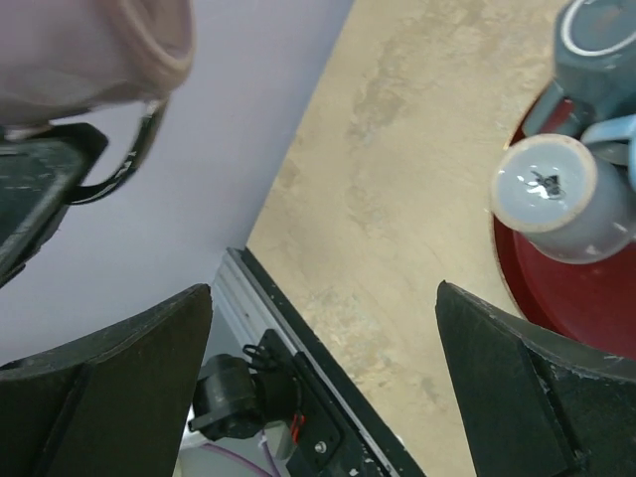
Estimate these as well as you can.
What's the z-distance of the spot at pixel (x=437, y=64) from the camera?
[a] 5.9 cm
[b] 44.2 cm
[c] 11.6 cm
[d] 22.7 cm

b

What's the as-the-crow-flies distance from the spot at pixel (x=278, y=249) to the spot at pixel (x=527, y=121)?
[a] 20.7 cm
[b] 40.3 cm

b

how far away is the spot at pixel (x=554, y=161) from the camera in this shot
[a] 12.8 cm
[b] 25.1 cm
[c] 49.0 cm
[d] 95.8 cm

b

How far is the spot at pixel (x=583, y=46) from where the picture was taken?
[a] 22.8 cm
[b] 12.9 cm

a

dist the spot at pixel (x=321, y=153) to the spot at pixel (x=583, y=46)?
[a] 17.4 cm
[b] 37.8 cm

b

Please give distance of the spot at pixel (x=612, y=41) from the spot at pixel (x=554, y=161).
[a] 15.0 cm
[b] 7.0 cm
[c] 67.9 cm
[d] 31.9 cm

b

